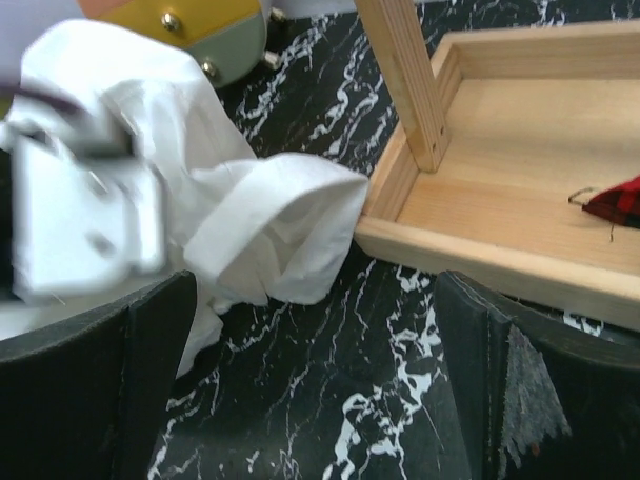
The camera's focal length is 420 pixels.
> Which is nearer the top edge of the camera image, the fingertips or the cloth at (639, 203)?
The cloth at (639, 203).
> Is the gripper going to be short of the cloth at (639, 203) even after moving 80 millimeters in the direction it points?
Yes.
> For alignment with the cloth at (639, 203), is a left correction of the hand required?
No.
